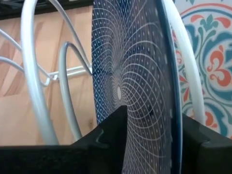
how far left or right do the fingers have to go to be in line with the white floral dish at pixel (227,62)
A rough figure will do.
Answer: Looks like 6 cm to the right.
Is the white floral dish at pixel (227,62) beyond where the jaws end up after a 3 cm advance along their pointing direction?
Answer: no
